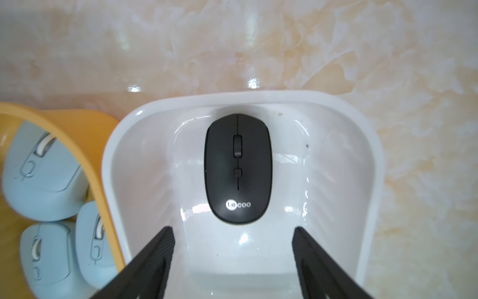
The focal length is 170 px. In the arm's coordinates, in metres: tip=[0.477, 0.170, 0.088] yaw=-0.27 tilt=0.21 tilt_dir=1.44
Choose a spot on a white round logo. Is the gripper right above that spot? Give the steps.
White round logo: at (231, 204)
Spot straight below the gripper: (236, 196)
Error right in the image ≈ -0.004 m
Error up in the image ≈ -0.007 m
Image right, in the arm's axes = (cos(yaw), sin(yaw)) = (cos(-0.27), sin(-0.27)) = (0.964, -0.267)
Image up, in the arm's axes = (-sin(yaw), cos(yaw)) = (0.267, 0.964)
Move = error right × image right + error up × image up = -0.004 × (0.964, -0.267) + (-0.007) × (0.267, 0.964) = (-0.006, -0.006) m
Target = tip + move = (0.477, 0.170) + (-0.006, -0.006) = (0.471, 0.164) m
Length of the move = √((-0.006)² + (-0.006)²) = 0.008 m
Lined up (within 0.02 m)? 0.008 < 0.02, so yes
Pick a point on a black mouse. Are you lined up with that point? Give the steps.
Black mouse: at (238, 151)
Spot straight below the gripper: (236, 196)
Error right in the image ≈ 0.001 m
Error up in the image ≈ 0.035 m
Image right, in the arm's axes = (cos(yaw), sin(yaw)) = (cos(-0.27), sin(-0.27)) = (0.964, -0.267)
Image up, in the arm's axes = (-sin(yaw), cos(yaw)) = (0.267, 0.964)
Move = error right × image right + error up × image up = 0.001 × (0.964, -0.267) + 0.035 × (0.267, 0.964) = (0.010, 0.033) m
Target = tip + move = (0.477, 0.170) + (0.010, 0.033) = (0.487, 0.203) m
Length of the move = √(0.010² + 0.033²) = 0.034 m
Lined up (within 0.02 m)? 0.034 ≥ 0.02, so no
